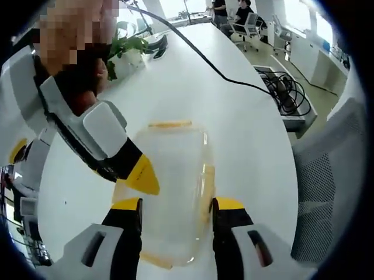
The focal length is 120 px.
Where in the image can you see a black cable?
[198, 50]

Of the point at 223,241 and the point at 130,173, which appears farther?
the point at 130,173

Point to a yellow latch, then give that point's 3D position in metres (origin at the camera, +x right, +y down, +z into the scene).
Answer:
(169, 124), at (-0.031, -0.036, 0.266)

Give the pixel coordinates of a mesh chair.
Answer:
[327,187]

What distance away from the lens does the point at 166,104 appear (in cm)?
30.0

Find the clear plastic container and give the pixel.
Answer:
(172, 175)

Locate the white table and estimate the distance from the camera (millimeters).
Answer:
(245, 133), 206 millimeters

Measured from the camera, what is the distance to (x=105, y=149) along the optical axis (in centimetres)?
6.1

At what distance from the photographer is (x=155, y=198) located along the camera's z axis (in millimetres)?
193

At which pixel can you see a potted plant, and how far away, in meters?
[126,49], 0.355 meters

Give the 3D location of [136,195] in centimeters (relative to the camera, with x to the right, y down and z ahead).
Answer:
(-8.9, 10.2, 20.6)

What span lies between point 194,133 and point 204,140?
0.086ft

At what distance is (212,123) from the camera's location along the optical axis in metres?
0.24

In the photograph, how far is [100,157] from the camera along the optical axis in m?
0.06

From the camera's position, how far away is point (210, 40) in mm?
490

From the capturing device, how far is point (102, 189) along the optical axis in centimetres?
23.6

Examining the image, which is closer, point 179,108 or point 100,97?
point 179,108

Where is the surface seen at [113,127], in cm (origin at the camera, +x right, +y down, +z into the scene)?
(-4.1, -0.8, 6.4)

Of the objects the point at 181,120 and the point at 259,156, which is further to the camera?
the point at 181,120

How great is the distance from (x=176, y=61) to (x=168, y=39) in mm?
554

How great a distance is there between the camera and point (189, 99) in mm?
288

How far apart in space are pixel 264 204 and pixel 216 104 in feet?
0.71

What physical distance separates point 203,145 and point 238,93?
0.511 feet
